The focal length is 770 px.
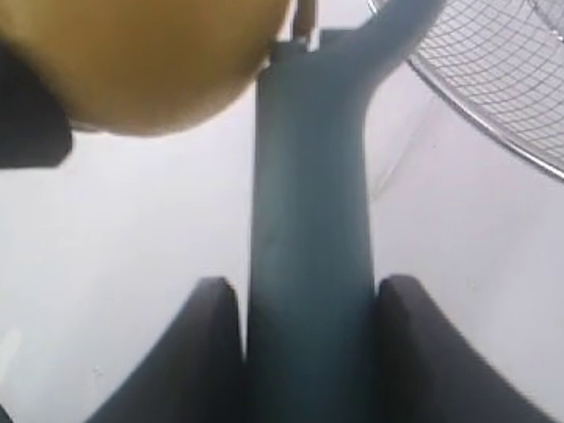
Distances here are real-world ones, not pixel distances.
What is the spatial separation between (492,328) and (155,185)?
0.764 ft

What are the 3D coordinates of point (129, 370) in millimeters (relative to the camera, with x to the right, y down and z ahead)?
(-17, 18, 89)

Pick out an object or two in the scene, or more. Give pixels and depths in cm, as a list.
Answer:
- peeler (309, 320): 10.3 cm

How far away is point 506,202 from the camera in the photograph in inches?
13.38

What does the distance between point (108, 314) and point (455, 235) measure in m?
0.231

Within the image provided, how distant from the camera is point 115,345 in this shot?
47.2 centimetres

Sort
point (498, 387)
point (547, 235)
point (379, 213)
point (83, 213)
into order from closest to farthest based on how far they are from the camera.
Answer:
point (498, 387), point (547, 235), point (379, 213), point (83, 213)

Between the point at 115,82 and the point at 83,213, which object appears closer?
the point at 115,82

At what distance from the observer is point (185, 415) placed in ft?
0.270

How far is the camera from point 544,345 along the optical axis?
32.0cm

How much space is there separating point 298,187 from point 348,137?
11 mm

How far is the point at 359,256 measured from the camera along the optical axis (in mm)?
107

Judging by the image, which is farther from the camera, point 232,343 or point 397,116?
point 397,116

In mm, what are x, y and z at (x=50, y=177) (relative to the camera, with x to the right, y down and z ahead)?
(-164, -24, 552)

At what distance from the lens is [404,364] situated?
92mm

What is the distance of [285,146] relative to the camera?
0.110 meters

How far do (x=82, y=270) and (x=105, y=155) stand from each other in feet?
0.251

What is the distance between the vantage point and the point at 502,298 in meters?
0.334
